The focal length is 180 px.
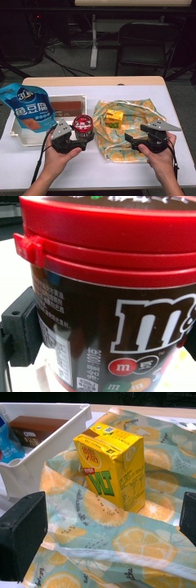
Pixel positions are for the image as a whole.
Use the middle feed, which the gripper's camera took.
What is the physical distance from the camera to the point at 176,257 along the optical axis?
0.041 m

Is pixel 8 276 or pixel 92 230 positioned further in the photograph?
pixel 8 276

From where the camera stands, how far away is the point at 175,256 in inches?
1.60

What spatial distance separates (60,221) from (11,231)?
1132 millimetres

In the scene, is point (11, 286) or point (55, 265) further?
point (11, 286)

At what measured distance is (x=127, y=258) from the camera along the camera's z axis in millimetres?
40

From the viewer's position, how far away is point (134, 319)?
50 millimetres

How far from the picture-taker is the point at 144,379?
0.069 m

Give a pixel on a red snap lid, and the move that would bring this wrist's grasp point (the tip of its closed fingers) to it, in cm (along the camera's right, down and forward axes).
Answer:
(127, 278), offset (-0.2, -0.6, -6.9)

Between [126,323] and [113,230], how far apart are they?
0.085 ft

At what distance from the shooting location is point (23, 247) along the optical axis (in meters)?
0.047

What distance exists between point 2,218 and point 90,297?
1.319 m

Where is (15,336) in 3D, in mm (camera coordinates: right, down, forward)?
(-34, 18, 72)

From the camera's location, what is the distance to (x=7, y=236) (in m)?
0.960

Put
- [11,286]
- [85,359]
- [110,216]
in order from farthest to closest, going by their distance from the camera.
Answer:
[11,286]
[85,359]
[110,216]

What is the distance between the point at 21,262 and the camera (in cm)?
36.4

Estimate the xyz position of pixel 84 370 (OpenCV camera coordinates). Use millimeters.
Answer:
(-5, 29, 66)
